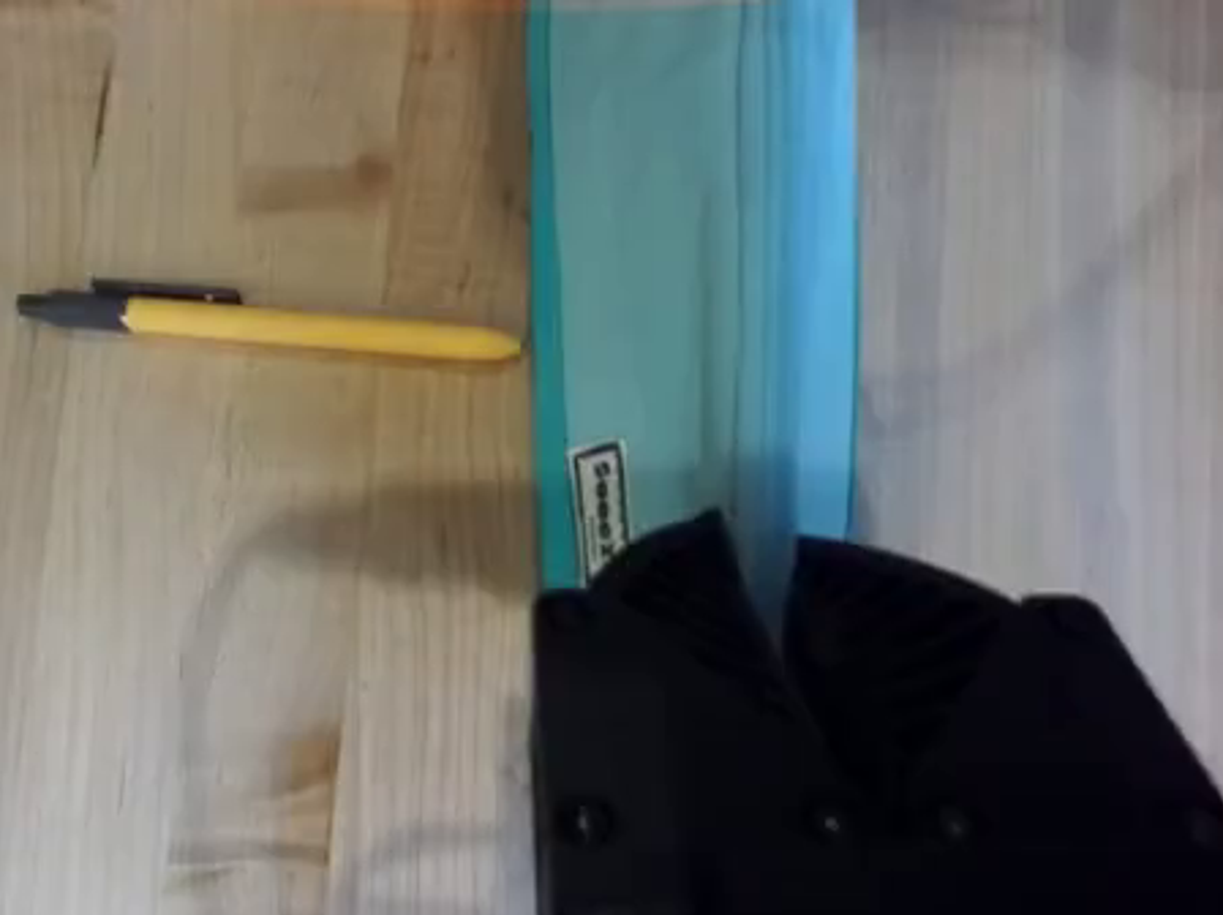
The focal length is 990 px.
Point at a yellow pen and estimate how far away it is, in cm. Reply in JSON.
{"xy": [123, 309], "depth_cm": 28.7}
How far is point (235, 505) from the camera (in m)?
0.287
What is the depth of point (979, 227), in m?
0.287
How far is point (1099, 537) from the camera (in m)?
0.276
